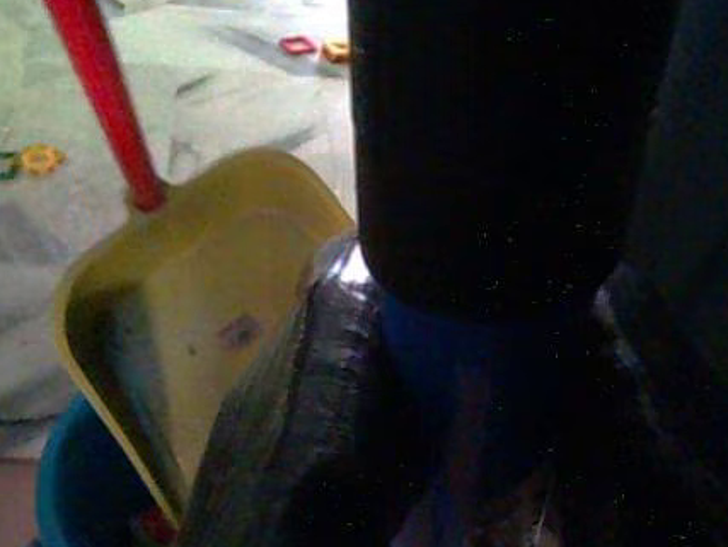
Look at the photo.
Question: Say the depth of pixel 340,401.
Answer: It's about 6.2 cm away.

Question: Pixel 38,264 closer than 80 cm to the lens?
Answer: Nope.

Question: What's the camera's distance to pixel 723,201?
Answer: About 51.4 cm.

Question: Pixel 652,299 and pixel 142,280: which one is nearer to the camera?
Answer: Pixel 652,299 is nearer.

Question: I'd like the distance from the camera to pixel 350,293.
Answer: The camera is 6.8 cm from pixel 350,293.

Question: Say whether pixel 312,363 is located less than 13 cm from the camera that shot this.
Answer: Yep.

